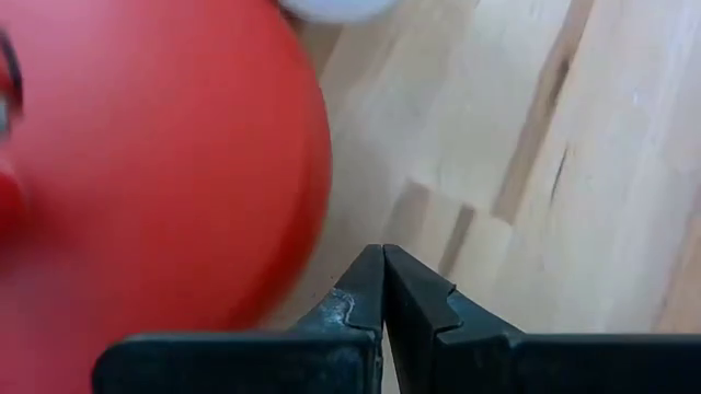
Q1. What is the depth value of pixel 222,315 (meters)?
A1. Maybe 0.093 meters.

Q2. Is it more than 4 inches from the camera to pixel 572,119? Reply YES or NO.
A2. YES

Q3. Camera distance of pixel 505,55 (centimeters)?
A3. 14.1 centimeters, roughly.

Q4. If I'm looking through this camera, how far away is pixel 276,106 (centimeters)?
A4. I'd say 9.9 centimeters.

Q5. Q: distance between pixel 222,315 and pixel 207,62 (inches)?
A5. Somewhere around 2.7 inches.

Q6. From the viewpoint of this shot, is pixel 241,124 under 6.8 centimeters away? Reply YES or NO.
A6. NO

